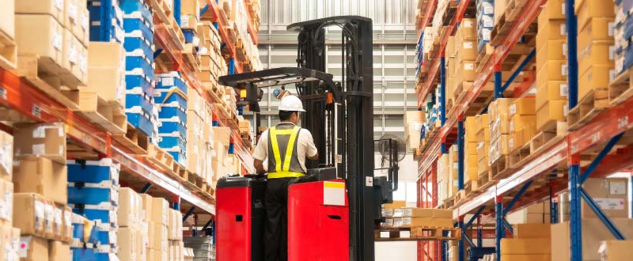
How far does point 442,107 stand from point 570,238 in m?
8.13

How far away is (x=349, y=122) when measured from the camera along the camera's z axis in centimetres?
1056

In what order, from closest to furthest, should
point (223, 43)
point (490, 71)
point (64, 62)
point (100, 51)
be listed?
point (64, 62), point (100, 51), point (490, 71), point (223, 43)

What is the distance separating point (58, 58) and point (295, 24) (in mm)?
4266

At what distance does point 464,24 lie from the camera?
14.0m

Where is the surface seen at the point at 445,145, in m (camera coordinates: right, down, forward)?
(2.09, 0.24, 17.89)

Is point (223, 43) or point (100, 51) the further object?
point (223, 43)

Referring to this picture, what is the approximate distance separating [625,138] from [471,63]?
5430mm

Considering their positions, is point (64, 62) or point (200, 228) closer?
point (64, 62)

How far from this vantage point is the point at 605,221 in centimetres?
860

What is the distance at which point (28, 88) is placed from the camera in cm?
689

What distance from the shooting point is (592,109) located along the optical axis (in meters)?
7.99

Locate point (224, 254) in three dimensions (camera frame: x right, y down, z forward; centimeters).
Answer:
(-85, 115, 1036)

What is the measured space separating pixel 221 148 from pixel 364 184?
19.4 ft

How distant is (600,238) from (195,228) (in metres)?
9.52

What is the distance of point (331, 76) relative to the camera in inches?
402

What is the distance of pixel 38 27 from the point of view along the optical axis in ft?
22.1

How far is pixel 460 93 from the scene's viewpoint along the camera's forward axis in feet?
46.8

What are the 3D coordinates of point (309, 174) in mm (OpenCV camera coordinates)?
(-59, 395, 9999)

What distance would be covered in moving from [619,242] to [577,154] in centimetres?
127

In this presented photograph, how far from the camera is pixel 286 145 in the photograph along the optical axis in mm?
10001

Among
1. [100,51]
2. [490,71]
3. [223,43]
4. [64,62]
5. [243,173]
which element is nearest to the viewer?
[64,62]

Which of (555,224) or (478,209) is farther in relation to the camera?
(478,209)
